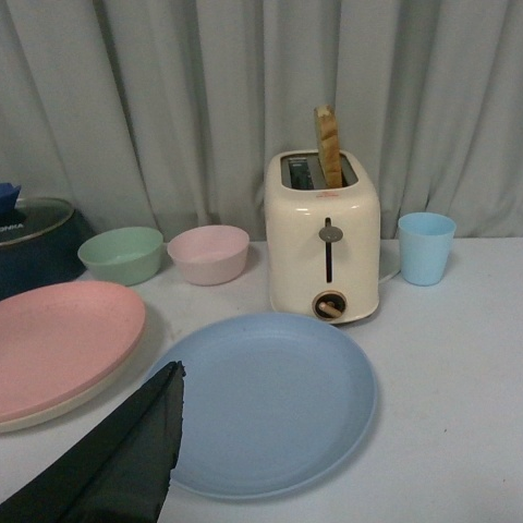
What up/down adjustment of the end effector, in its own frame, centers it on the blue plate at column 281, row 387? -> 25.5 cm down
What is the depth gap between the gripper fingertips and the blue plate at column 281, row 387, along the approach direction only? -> 24.2 cm
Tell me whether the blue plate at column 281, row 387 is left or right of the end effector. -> Left
